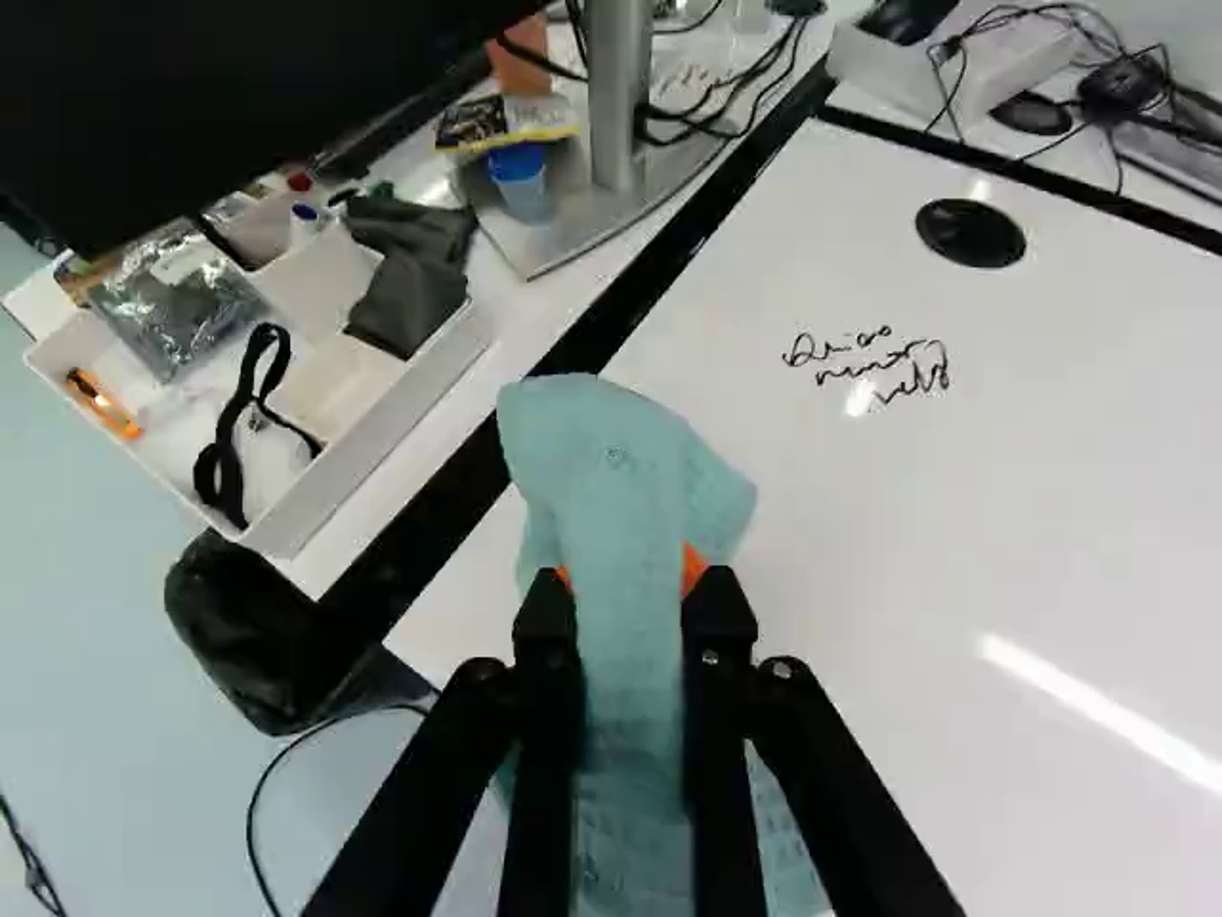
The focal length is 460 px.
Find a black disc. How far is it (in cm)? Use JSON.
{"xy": [969, 234], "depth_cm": 37.9}
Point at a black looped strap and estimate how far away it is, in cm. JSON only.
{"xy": [218, 467], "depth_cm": 34.8}
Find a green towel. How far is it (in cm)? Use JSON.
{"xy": [617, 478], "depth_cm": 13.6}
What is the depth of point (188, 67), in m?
0.203
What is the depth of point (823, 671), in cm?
23.5
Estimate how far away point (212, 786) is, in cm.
89.2
